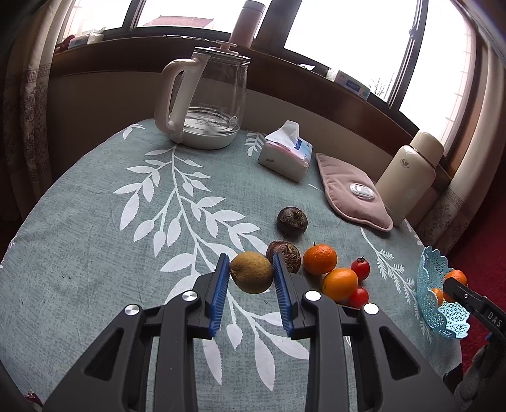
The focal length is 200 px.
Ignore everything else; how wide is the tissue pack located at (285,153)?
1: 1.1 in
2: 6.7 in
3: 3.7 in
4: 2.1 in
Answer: 3
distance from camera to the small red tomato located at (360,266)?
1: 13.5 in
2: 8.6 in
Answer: 2
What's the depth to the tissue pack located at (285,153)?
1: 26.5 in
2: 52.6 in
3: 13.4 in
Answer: 3
